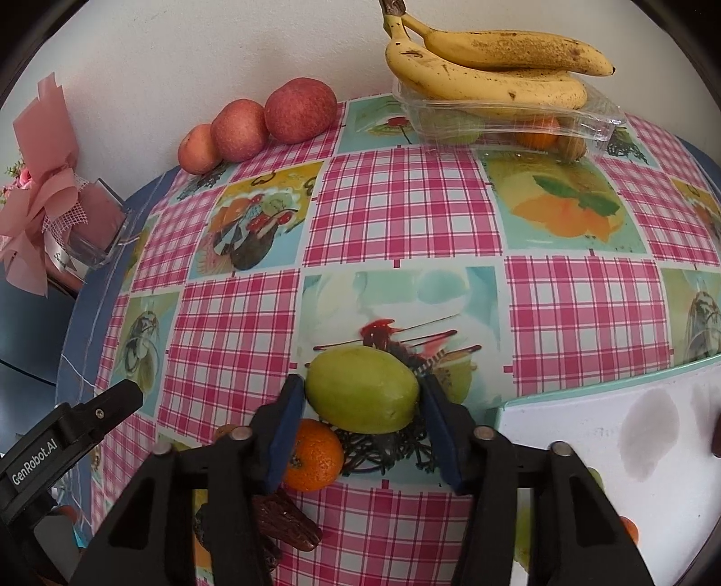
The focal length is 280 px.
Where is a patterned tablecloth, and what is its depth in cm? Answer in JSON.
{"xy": [405, 203], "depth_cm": 17.1}
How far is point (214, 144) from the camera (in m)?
0.251
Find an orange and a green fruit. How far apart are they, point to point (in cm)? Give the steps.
Orange: pixel (316, 455), depth ≈ 10.7 cm
Green fruit: pixel (363, 389), depth ≈ 10.4 cm
Gap in the image plane ≈ 3.8 cm
Depth gap = 10.7 − 10.4 = 0.3 cm
Distance = √(gap in the image plane² + depth gap²) = √(3.8² + 0.3²) = 3.8 cm
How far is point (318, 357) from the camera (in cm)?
11.9
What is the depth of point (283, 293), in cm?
17.3
